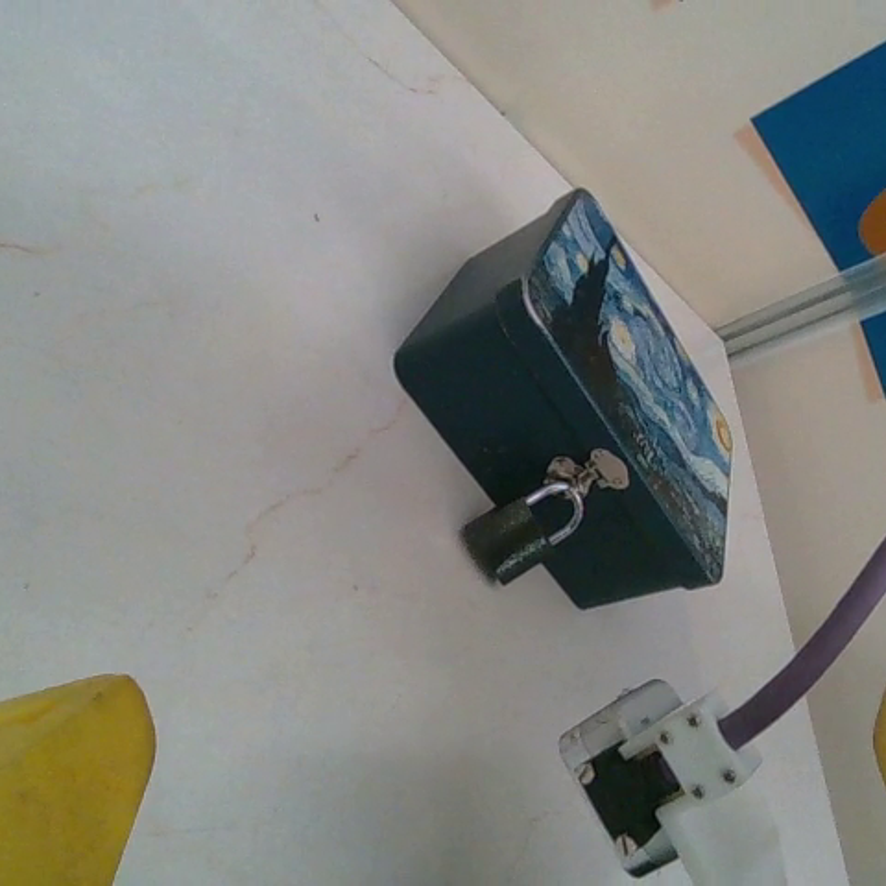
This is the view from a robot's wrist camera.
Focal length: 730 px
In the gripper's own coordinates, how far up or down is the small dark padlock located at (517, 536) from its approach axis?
Down: 11 cm

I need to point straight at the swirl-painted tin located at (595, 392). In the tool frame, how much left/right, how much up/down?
Right: 3 cm / down: 4 cm

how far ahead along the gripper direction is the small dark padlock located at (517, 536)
19 cm

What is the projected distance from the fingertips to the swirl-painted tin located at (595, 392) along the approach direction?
21 cm

